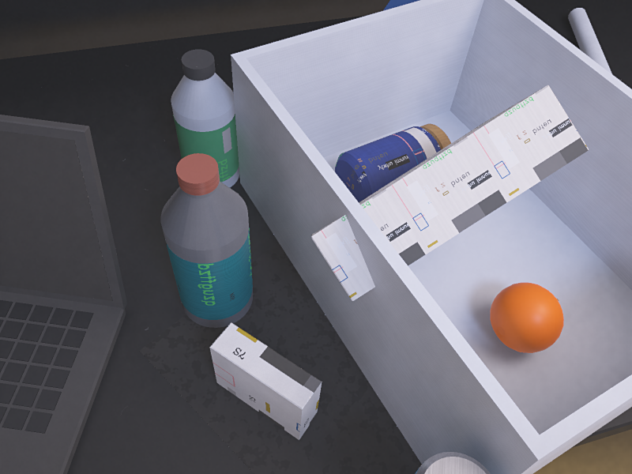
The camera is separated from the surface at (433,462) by 34.9 cm.
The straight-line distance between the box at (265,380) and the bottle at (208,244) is 11.2 cm.
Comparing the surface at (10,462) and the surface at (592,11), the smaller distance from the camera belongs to the surface at (10,462).
